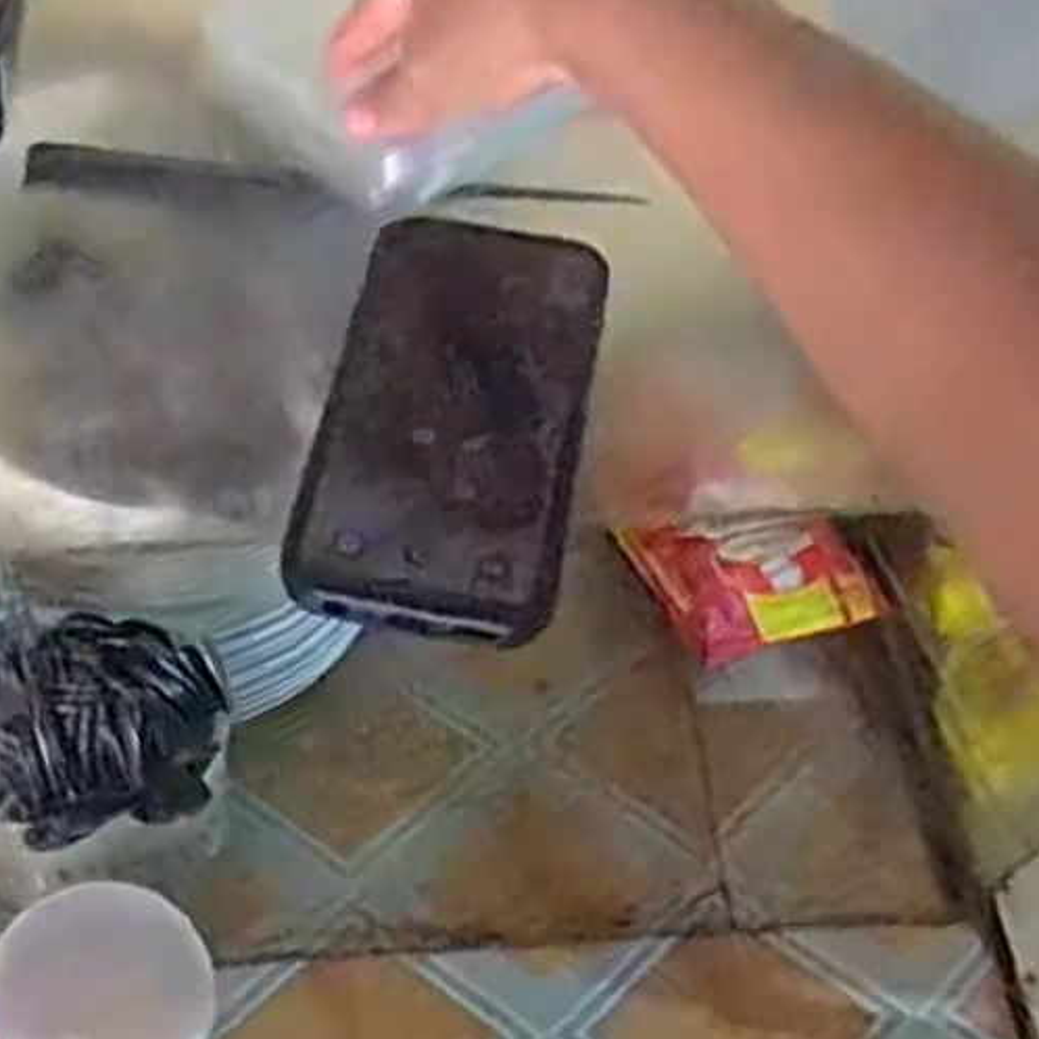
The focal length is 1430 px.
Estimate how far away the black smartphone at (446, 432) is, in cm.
45.4
